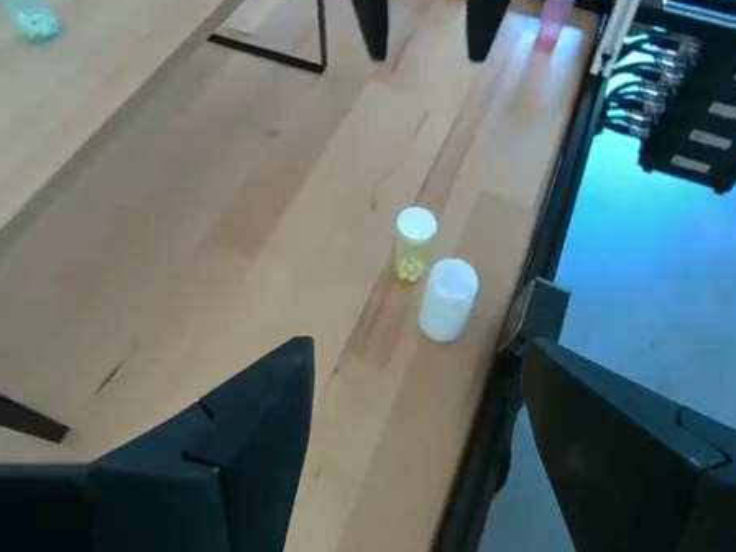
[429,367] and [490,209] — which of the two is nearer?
[429,367]

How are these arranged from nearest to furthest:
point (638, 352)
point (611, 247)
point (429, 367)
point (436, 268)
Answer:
point (436, 268), point (429, 367), point (638, 352), point (611, 247)

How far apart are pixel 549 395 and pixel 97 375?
1.135 feet

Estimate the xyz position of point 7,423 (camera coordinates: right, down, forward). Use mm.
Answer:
(-194, 79, 284)

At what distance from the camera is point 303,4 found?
58.1 cm

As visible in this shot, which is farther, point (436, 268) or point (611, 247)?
point (611, 247)

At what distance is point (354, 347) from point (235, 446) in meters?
0.31

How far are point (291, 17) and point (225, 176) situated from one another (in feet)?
0.75

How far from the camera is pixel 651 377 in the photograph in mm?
1225

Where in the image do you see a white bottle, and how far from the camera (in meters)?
[450, 298], 0.327 meters

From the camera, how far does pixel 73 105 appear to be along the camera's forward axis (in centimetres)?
28.6

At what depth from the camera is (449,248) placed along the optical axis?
1.376 ft

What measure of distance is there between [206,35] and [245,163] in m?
0.14

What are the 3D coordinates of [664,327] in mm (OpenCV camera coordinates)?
(728, 127, 1293)

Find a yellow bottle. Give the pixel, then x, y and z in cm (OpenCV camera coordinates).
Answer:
[413, 245], at (3.0, -2.0, 35.6)

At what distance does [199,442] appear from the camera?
0.06 metres

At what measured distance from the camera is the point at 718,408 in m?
1.19

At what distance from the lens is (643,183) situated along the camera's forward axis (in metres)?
1.52

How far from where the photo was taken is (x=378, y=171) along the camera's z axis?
458mm
